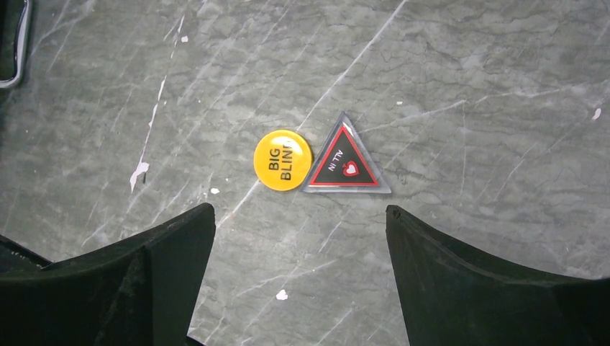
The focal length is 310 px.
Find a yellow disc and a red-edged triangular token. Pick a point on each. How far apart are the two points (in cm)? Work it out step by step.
Yellow disc: at (283, 153), depth ≈ 25.5 cm
Red-edged triangular token: at (344, 172), depth ≈ 24.0 cm
Gap in the image plane ≈ 5.1 cm
Depth gap = 25.5 - 24.0 = 1.5 cm
Straight-line distance = sqrt(gap in the image plane^2 + depth gap^2) = sqrt(5.1^2 + 1.5^2) = 5.3 cm
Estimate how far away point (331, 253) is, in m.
0.25
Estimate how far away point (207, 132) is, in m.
0.28
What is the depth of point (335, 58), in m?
0.25
